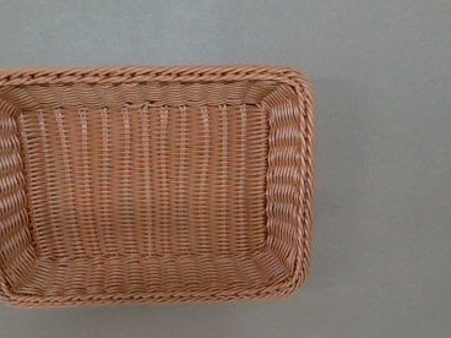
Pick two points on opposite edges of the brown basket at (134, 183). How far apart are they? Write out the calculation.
Actual span ≈ 23.8 cm
Opposite edges: (137, 66), (144, 301)
Span in pixels = √((144 − 137)² + (301 − 66)²) = 235 px
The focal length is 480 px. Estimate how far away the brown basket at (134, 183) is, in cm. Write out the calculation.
Depth = focal length × actual span / span in pixels = 480 × 23.8 / 235 = 48.6 cm
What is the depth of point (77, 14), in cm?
49.2
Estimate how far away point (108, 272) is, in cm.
53.5
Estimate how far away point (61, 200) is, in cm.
53.4
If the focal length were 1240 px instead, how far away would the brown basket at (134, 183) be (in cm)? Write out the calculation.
Depth = focal length × actual span / span in pixels = 1240 × 23.8 / 235 = 125.6 cm
